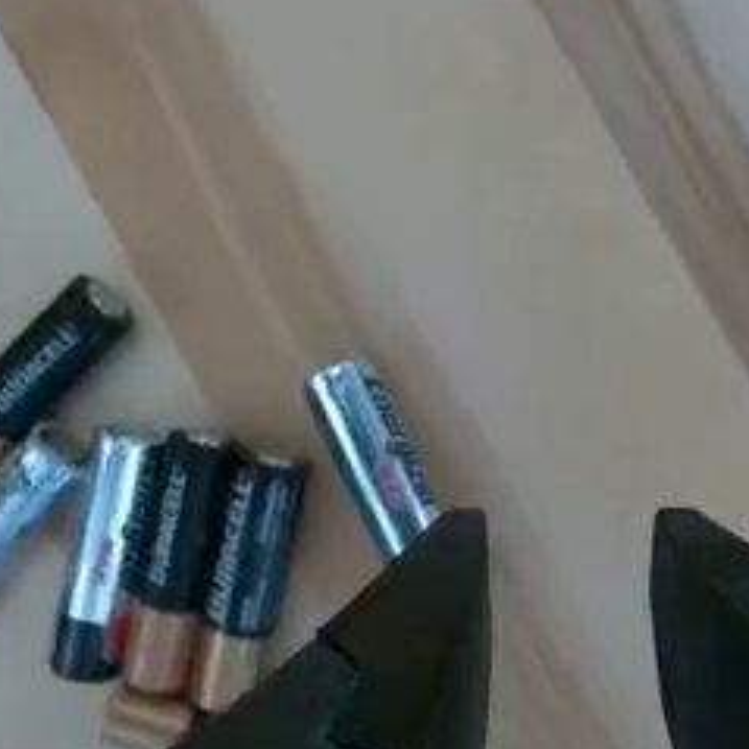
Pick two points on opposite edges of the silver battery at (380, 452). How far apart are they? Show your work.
True size ≈ 1.4 cm
Edge pixels: (339, 472), (410, 439)
Apparent size = √((410 - 339)² + (472 - 439)²) = 78 px
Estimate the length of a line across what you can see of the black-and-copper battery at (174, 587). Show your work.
True size ≈ 5.1 cm
Edge pixels: (152, 694), (206, 433)
Apparent size = √((206 - 152)² + (694 - 433)²) = 267 px
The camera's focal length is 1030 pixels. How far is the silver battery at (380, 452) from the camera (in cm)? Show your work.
Distance = focal length × true size / apparent size = 1030 × 1.4 / 78 = 18.5 cm
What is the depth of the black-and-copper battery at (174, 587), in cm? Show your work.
Distance = focal length × true size / apparent size = 1030 × 5.1 / 267 = 19.7 cm
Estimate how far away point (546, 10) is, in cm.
17.8
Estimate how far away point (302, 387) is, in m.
0.19
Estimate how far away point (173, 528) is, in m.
0.19
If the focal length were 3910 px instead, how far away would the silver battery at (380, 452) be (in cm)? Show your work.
Distance = focal length × true size / apparent size = 3910 × 1.4 / 78 = 70.2 cm
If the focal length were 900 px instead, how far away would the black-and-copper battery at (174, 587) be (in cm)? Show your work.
Distance = focal length × true size / apparent size = 900 × 5.1 / 267 = 17.2 cm
